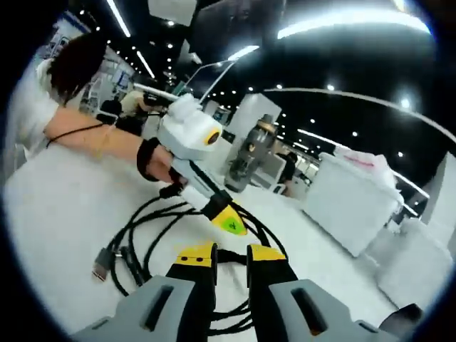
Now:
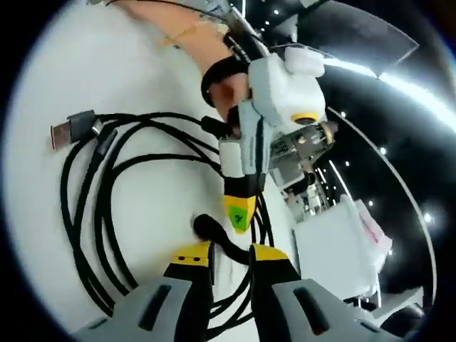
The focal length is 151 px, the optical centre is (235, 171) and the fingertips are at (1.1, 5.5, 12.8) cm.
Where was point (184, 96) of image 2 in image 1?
[141, 185]
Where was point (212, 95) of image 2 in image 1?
[152, 173]
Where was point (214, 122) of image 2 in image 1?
[167, 188]
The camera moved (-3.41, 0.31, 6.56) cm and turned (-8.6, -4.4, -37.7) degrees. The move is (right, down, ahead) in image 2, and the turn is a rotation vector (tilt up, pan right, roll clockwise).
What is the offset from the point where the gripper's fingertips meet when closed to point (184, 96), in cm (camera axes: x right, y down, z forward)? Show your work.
Match in image 1: (141, 185)
Lens distortion: too large to triangulate
Depth ≈ 18.8 cm
Right of the camera ≈ -7.4 cm
Down from the camera ≈ -10.7 cm
Offset = (right, down, depth) − fingertips = (-7.4, -10.7, 18.8) − (1.1, 5.5, 12.8) = (-8.5, -16.2, 6.0) cm
Would the fingertips close on that exact spot? no
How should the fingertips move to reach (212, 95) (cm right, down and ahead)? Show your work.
Match in image 1: (152, 173)
Lens distortion: too large to triangulate
Depth ≈ 14.5 cm
Right of the camera ≈ -2.5 cm
Down from the camera ≈ -8.1 cm
Offset = (right, down, depth) − fingertips = (-2.5, -8.1, 14.5) − (1.1, 5.5, 12.8) = (-3.6, -13.6, 1.7) cm
Would the fingertips close on that exact spot? no
